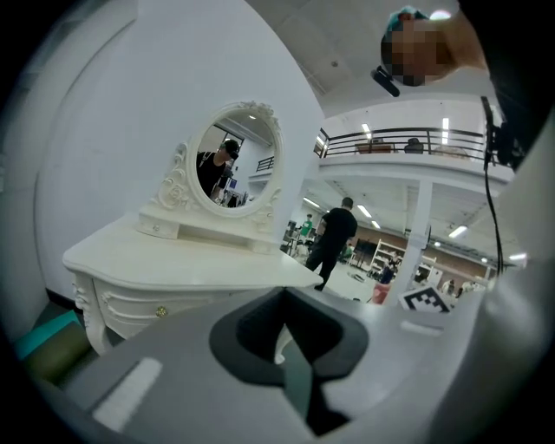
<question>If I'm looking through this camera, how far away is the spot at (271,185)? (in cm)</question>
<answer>Estimated at 79.2 cm.</answer>
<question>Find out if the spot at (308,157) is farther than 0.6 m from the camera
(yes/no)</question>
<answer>yes</answer>
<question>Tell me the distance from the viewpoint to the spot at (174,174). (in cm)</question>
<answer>I'd estimate 47.9 cm.</answer>
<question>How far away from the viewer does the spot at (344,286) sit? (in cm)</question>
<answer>Looks like 293.4 cm.</answer>
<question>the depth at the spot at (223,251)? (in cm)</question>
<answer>Maybe 57.2 cm.</answer>
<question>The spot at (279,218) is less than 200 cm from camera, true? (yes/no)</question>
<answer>yes</answer>
